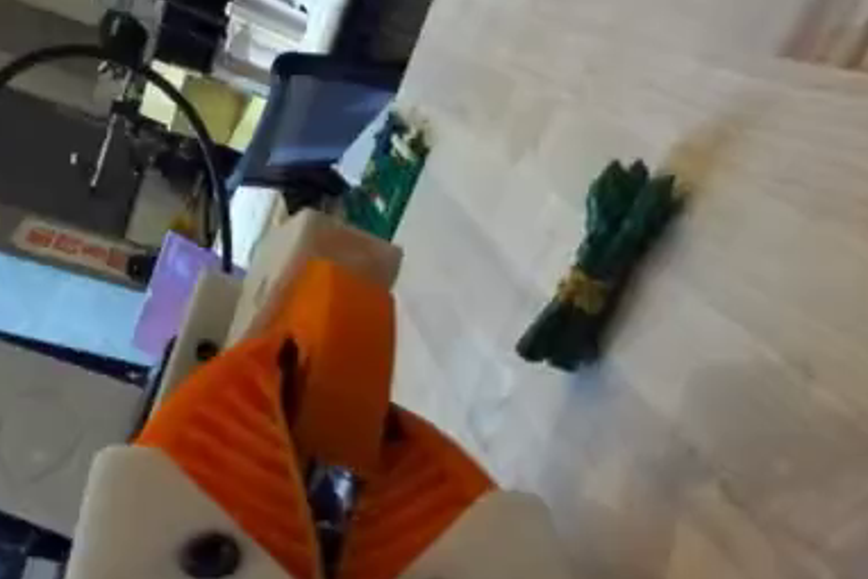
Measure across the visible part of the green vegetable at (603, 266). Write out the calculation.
Actual span ≈ 9.6 cm
Endpoints: (557, 366), (649, 169)
Span in the image = sqrt((649 - 557)^2 + (366 - 169)^2) = 217 px
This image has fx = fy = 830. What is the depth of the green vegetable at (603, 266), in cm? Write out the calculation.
Depth = focal length * actual span / span in the image = 830 * 9.6 / 217 = 36.7 cm
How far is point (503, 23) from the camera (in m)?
0.609
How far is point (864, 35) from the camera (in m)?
0.280
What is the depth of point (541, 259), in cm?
45.5
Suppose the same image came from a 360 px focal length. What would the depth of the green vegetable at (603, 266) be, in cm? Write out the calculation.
Depth = focal length * actual span / span in the image = 360 * 9.6 / 217 = 15.9 cm
